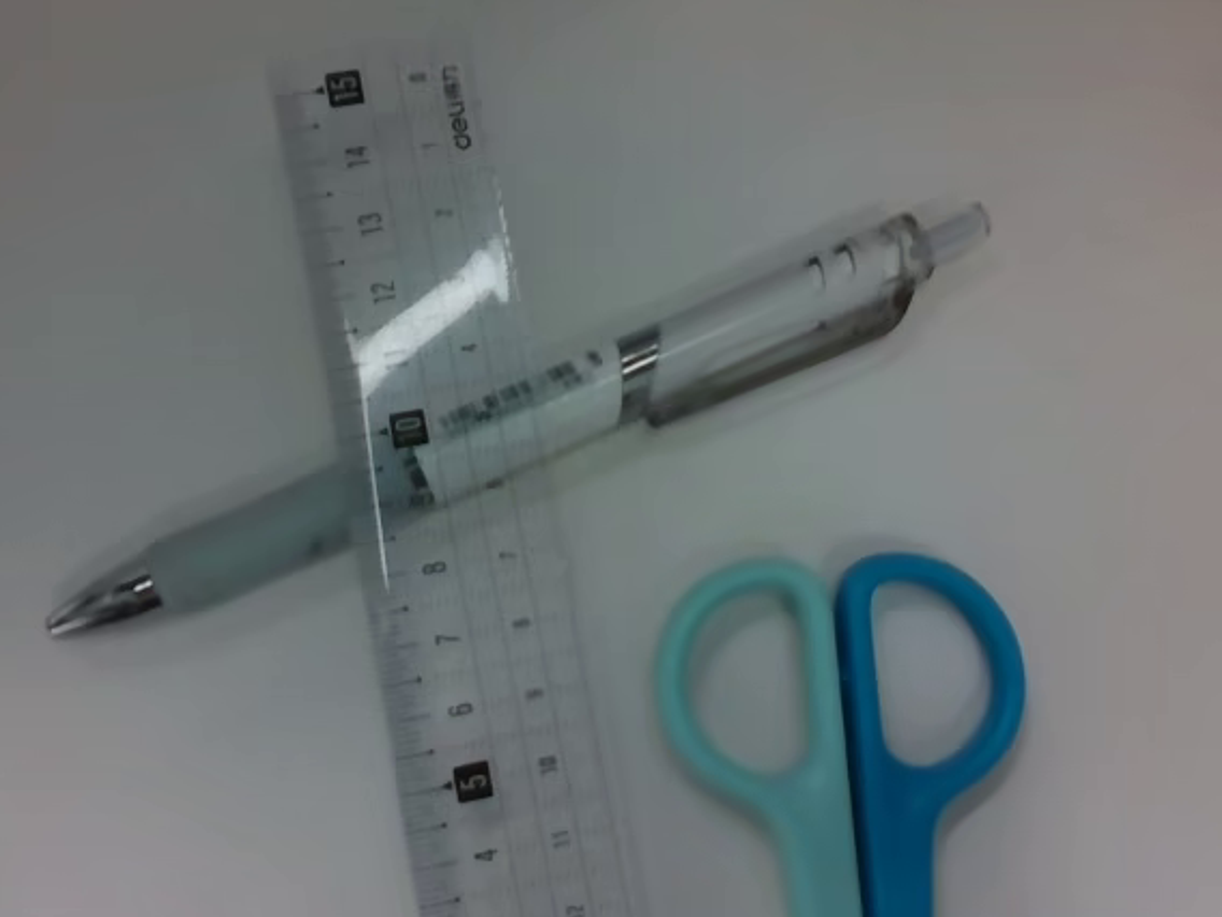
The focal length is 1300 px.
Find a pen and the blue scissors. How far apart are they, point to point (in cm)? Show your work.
Pen: pixel (788, 319), depth: about 19.3 cm
Blue scissors: pixel (861, 896), depth: about 17.7 cm
Difference across the image: about 8.0 cm
Depth difference = 19.3 - 17.7 = 1.6 cm
Distance = sqrt(difference across the image^2 + depth difference^2) = sqrt(8.0^2 + 1.6^2) = 8.2 cm
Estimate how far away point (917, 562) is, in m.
0.187
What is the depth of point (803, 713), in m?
0.186
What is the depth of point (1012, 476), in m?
0.195
